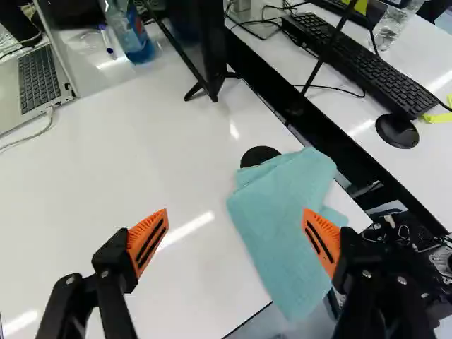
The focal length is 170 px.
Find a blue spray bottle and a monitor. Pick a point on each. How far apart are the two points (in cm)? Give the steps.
Blue spray bottle: pixel (131, 32), depth ≈ 39.8 cm
Monitor: pixel (198, 42), depth ≈ 26.3 cm
Gap across the image ≈ 23.3 cm
Depth gap = 39.8 - 26.3 = 13.5 cm
Total distance = √(gap across the image² + depth gap²) = √(23.3² + 13.5²) = 26.9 cm
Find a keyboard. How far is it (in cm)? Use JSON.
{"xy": [354, 60], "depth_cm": 40.0}
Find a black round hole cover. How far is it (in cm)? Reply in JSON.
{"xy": [259, 156], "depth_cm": 33.7}
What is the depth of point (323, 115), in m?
0.371
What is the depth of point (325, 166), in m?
0.282
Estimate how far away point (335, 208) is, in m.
0.294
